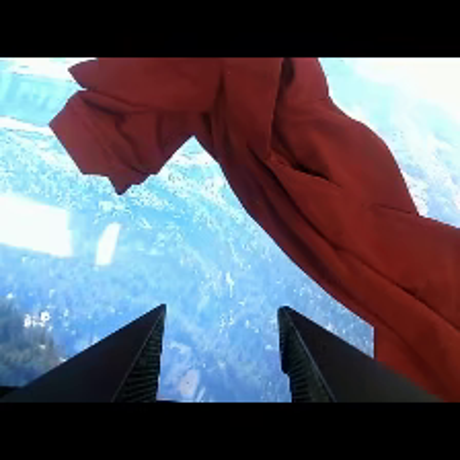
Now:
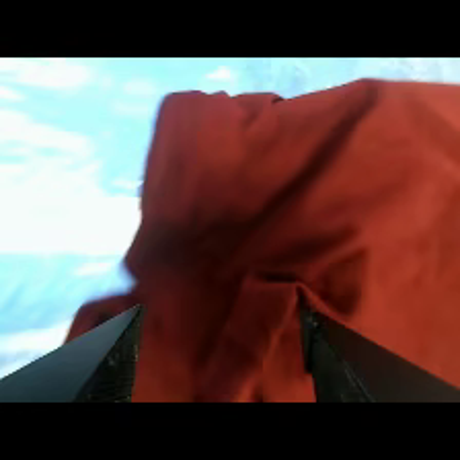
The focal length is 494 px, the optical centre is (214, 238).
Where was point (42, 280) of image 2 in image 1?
[55, 89]
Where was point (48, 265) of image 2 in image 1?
[57, 81]
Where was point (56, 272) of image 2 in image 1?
[62, 85]
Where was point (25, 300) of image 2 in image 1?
[47, 99]
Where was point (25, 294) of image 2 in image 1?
[46, 95]
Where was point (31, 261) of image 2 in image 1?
[49, 78]
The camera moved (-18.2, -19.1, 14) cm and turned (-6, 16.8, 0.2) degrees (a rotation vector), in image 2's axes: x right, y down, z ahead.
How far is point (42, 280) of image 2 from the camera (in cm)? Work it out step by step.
In image 1: (55, 89)
Lens distortion: small
Without the rotation = (55, 89) rotated by (6, -16.8, -0.2) degrees = (-140, 1)
Shift in y = 1 − 280 = -279 px
Pixels from centre = 1 − 238 = -237 px
Depth = (focal length × move down − pixels from centre × move ahead) / shift = (494 × (-19.1) − (-237) × 14) / (-279) = (-9435.4 − (-3318)) / (-279) = -6117.4 / (-279) = 21.9 cm
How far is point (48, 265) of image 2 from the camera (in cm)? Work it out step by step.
In image 1: (57, 81)
Lens distortion: small
Without the rotation = (57, 81) rotated by (6, -16.8, -0.2) degrees = (-138, -8)
Shift in y = -8 − 265 = -273 px
Pixels from centre = -8 − 238 = -246 px
Depth = (focal length × move down − pixels from centre × move ahead) / shift = (494 × (-19.1) − (-246) × 14) / (-273) = (-9435.4 − (-3444)) / (-273) = -5991.4 / (-273) = 21.9 cm
